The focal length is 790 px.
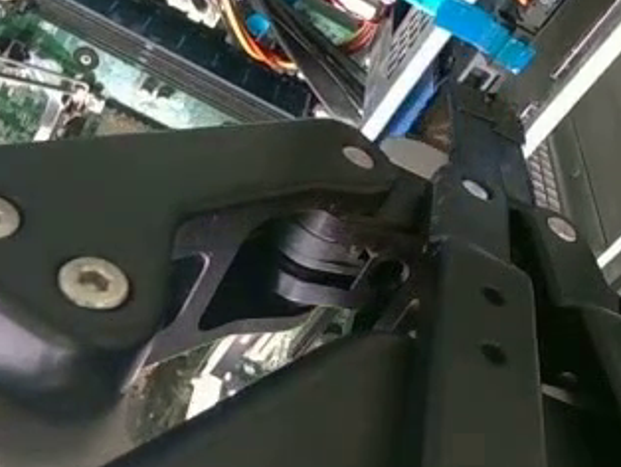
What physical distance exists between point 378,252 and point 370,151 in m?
0.02

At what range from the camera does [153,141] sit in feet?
0.31

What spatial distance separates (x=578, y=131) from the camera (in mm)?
328

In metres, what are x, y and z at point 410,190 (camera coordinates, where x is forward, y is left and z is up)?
(0.122, -0.016, 0.007)

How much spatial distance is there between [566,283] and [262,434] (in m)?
0.06

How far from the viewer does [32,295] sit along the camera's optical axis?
0.230 feet

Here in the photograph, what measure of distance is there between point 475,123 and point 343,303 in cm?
5.4

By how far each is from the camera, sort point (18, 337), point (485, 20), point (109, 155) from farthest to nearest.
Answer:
point (485, 20) → point (109, 155) → point (18, 337)

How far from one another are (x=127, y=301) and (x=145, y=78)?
32.7cm

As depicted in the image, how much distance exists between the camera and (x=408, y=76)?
22.1 centimetres

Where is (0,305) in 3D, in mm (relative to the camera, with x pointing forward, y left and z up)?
(69, 25, -6)

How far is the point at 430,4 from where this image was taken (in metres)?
0.19

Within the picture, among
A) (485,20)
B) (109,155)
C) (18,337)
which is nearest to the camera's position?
(18,337)

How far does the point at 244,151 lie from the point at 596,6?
5.24 inches

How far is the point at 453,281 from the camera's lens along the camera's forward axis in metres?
0.09

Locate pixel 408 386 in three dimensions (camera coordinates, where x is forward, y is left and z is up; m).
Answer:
(0.081, -0.010, -0.016)

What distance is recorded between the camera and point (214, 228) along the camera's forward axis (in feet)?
0.31

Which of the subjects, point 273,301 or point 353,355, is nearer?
point 353,355

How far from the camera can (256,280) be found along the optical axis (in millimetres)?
109

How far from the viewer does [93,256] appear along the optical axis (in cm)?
7.7

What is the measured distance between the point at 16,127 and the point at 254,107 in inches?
5.05

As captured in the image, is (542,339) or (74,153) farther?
(542,339)

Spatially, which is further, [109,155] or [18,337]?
[109,155]
